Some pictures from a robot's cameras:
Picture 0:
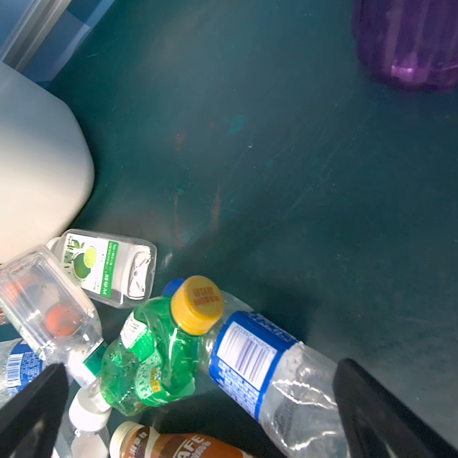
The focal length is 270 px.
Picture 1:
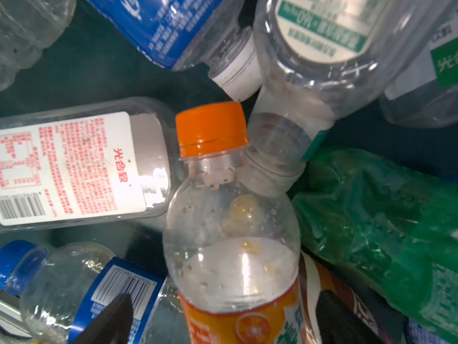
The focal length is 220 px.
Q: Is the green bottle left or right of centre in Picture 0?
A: left
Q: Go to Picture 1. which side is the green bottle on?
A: right
